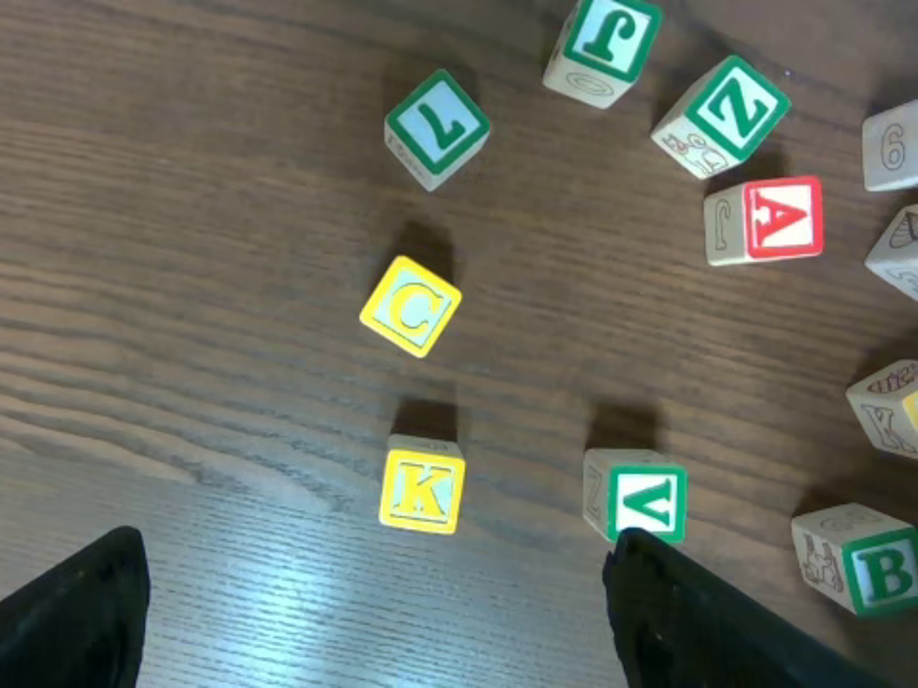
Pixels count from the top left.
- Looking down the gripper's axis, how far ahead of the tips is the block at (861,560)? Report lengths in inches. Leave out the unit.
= 4.2
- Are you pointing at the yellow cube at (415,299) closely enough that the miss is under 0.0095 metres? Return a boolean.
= False
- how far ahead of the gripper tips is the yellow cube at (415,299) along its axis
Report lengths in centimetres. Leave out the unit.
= 14.8
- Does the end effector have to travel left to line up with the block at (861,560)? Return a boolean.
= False
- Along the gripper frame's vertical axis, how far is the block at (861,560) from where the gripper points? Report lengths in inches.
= down by 4.2
